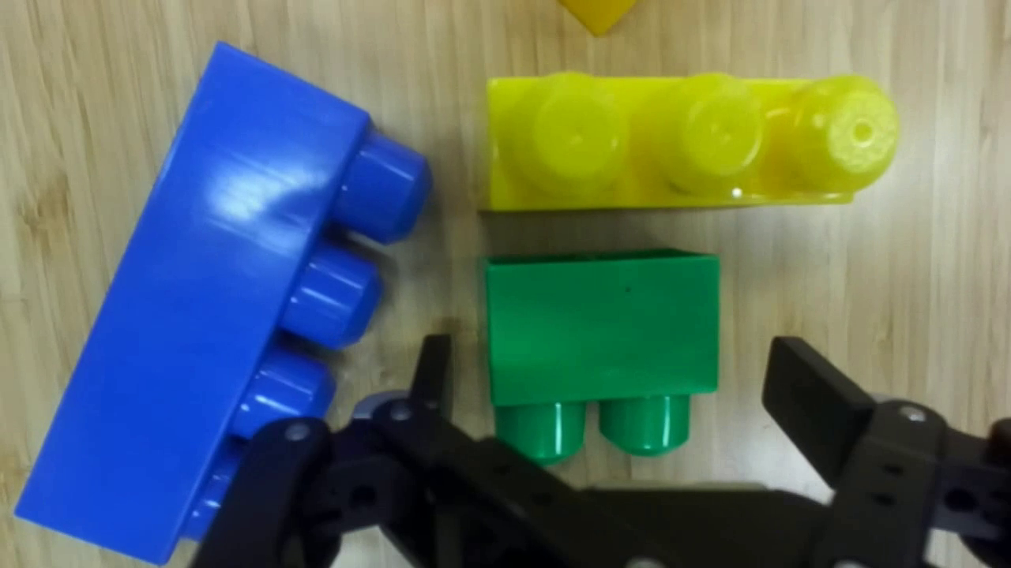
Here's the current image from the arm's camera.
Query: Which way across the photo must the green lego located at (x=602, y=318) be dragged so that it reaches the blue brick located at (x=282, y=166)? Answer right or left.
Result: left
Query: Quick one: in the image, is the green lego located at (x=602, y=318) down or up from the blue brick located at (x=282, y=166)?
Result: down
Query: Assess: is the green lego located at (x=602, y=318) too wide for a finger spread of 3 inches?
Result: no
